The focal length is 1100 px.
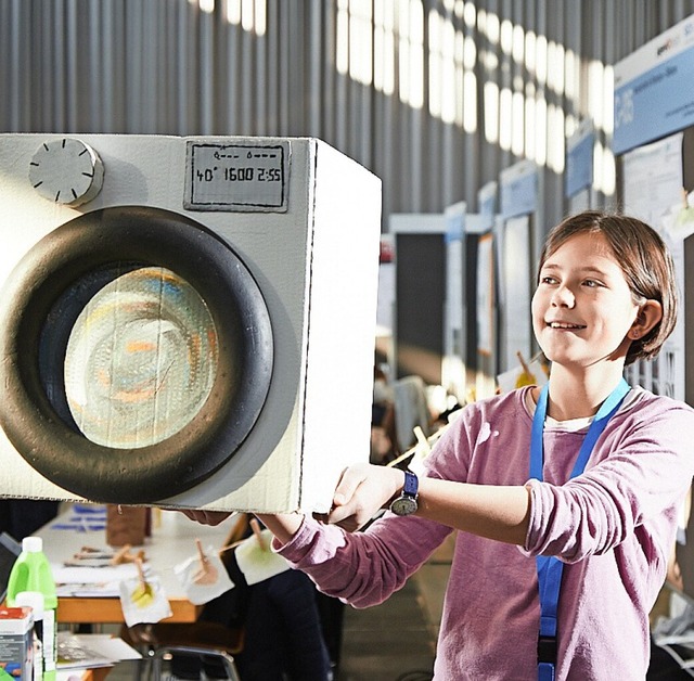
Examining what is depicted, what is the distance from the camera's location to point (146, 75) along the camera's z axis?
4.63 meters

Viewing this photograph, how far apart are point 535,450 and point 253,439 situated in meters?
0.52

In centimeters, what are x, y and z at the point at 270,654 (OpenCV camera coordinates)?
(-22, 92, 322)

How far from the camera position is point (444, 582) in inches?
175

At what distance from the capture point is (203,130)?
4.60 meters

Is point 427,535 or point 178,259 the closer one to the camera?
point 178,259

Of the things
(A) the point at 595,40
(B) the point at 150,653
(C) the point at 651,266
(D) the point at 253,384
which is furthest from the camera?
(A) the point at 595,40

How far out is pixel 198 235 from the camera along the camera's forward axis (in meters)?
1.07

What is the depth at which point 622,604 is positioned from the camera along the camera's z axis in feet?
4.69

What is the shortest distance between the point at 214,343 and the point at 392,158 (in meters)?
3.63

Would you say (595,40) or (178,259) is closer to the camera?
(178,259)

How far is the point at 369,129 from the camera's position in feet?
15.2

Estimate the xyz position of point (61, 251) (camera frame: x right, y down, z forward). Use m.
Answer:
(-0.28, -0.09, 1.08)

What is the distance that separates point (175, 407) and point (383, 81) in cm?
375

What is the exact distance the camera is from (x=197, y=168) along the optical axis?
42.4 inches

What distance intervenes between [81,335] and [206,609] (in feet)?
7.98

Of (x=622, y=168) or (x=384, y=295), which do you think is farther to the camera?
(x=384, y=295)

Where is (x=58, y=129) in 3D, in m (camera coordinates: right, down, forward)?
(-1.20, -0.88, 4.58)

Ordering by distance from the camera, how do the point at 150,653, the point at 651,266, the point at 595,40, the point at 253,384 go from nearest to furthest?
the point at 253,384, the point at 651,266, the point at 150,653, the point at 595,40

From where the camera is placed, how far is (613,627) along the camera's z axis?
141 cm

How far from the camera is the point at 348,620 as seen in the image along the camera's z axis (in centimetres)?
436

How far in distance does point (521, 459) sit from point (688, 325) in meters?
1.36

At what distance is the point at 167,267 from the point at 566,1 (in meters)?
3.94
